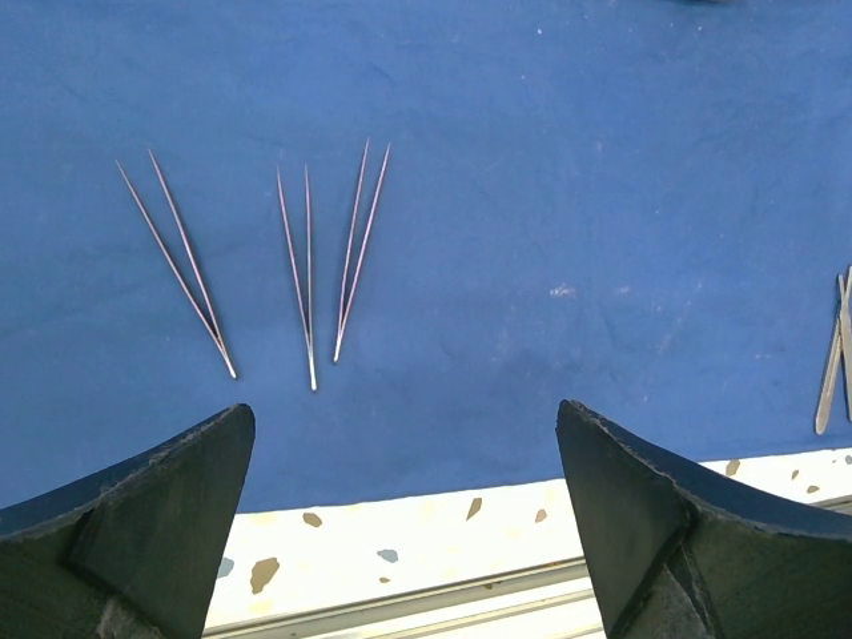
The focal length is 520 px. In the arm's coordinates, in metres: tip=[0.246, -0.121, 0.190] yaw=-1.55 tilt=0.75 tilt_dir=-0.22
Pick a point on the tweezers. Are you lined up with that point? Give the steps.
Tweezers: at (211, 325)
Spot straight below the gripper: (355, 331)
Error right in the image ~ -0.082 m
Error up in the image ~ 0.006 m
Image right, in the arm's axes = (cos(yaw), sin(yaw)) = (cos(-1.55), sin(-1.55)) = (0.021, -1.000)
Image up, in the arm's axes = (-sin(yaw), cos(yaw)) = (1.000, 0.021)
Move = error right * image right + error up * image up = -0.082 * (0.021, -1.000) + 0.006 * (1.000, 0.021) = (0.004, 0.082) m
Goal = tip + move = (0.246, -0.121) + (0.004, 0.082) = (0.250, -0.039) m
Length of the move = sqrt(0.004**2 + 0.082**2) = 0.082 m
Lined up (within 0.02 m)? 0.082 >= 0.02, so no
